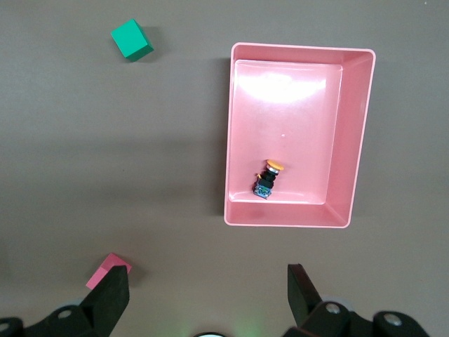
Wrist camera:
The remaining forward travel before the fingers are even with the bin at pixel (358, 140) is 13in.
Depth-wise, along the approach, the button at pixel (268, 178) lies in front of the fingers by 16in.
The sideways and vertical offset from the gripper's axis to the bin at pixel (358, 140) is 10in right and 3in up.
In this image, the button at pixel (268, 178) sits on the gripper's right.
